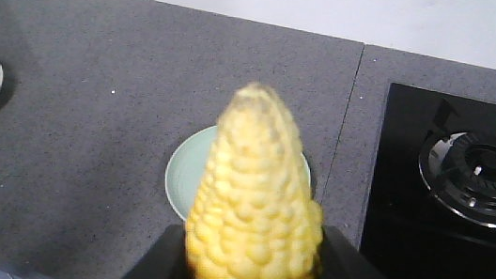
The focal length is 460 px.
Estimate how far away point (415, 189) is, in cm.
65.7
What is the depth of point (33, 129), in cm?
72.9
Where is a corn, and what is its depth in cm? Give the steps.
Pixel: (253, 224)
Opposite edges: (186, 233), (321, 234)
Size in the image = sqrt((321 - 186)^2 + (234 - 233)^2) = 135 px
True size ≈ 3.1 cm
Depth = focal length * true size / size in the image = 460 * 3.1 / 135 = 10.6 cm
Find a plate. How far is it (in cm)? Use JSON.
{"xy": [186, 163], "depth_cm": 66.6}
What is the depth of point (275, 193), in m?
0.097
